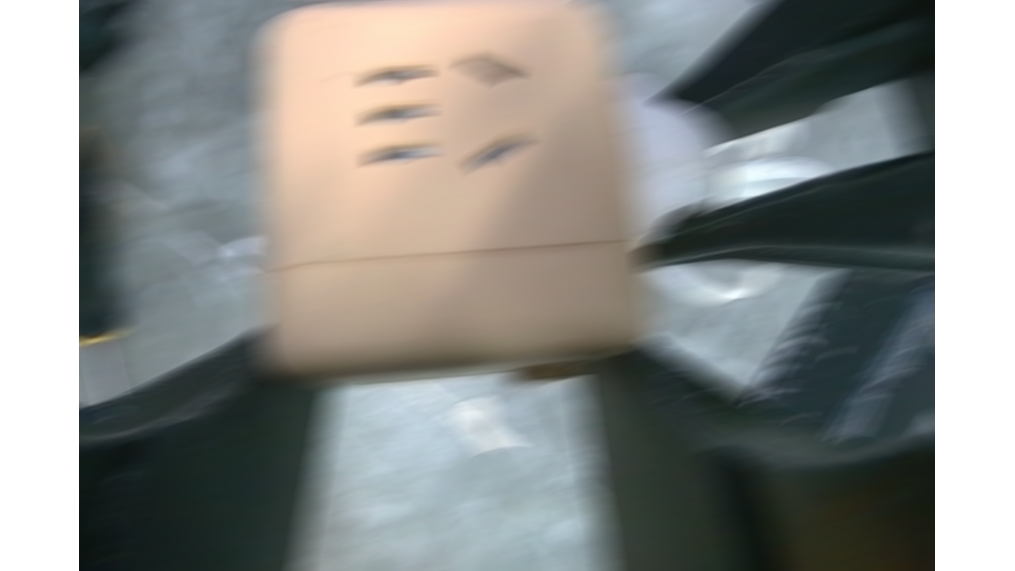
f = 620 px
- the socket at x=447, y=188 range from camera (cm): 9
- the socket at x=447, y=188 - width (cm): 5
